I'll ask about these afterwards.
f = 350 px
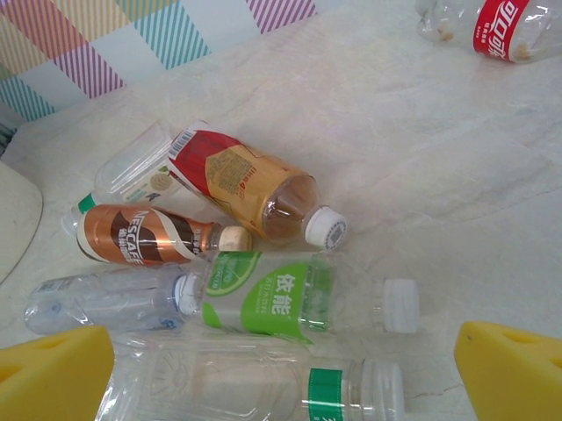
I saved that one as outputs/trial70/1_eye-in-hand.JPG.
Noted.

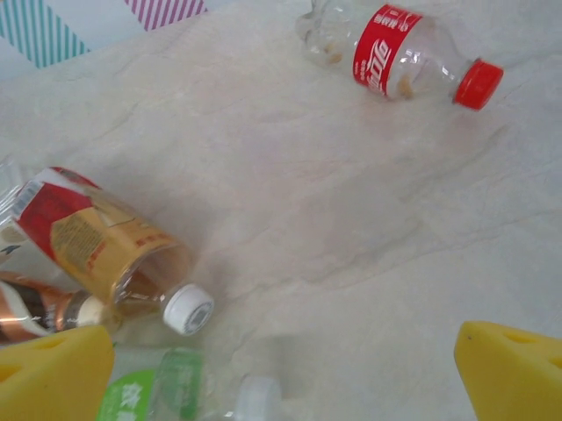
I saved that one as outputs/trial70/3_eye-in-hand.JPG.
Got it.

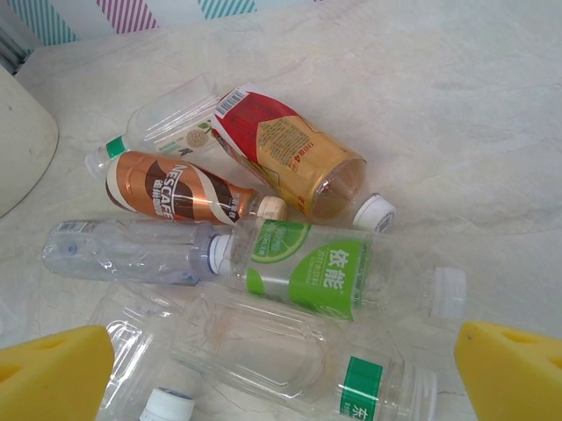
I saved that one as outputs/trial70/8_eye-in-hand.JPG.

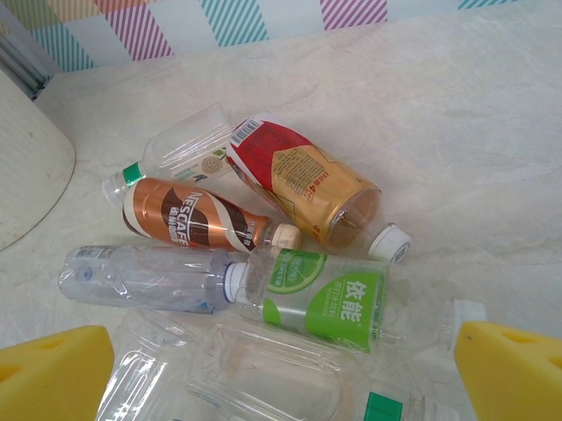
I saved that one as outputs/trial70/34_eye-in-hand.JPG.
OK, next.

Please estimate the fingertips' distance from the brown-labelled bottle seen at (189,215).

22.1 cm, roughly.

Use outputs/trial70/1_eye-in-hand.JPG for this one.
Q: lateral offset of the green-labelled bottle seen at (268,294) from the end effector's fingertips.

0.8 cm to the left or so.

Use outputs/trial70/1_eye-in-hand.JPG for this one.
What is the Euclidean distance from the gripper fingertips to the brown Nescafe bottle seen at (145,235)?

Looks like 23.9 cm.

